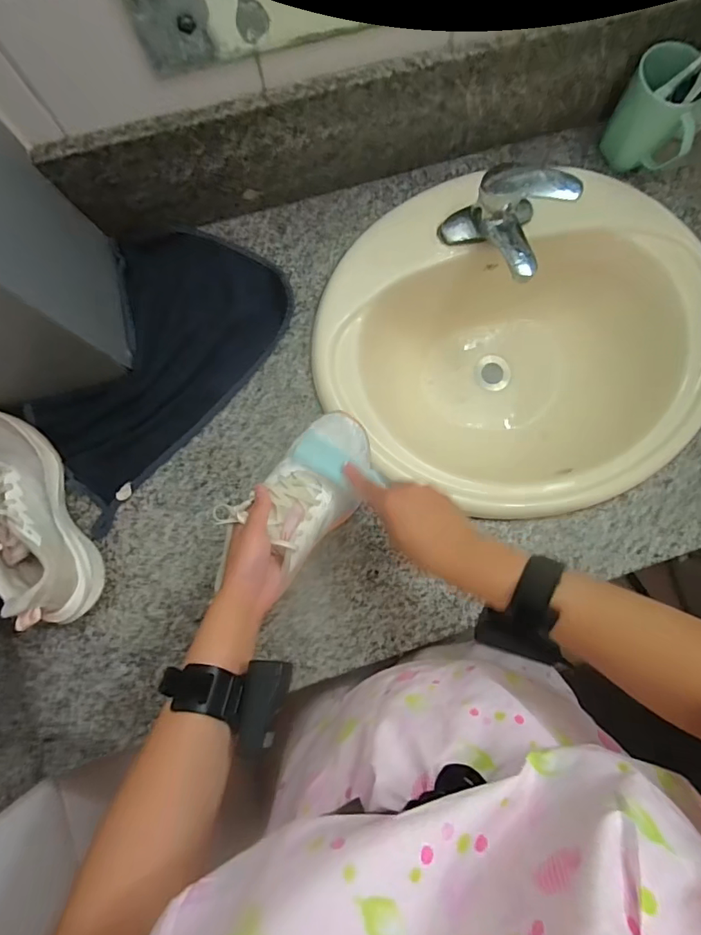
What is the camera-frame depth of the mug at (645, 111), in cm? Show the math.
Edges: (688, 43), (623, 173)
Physical span across the view ≈ 18.1 cm
Span in the image = √((688 − 623)² + (173 − 43)²) = 145 px
Focal length ≈ 470 px
Depth = focal length × physical span ÷ span in the image = 470 × 18.1 ÷ 145 = 58.7 cm
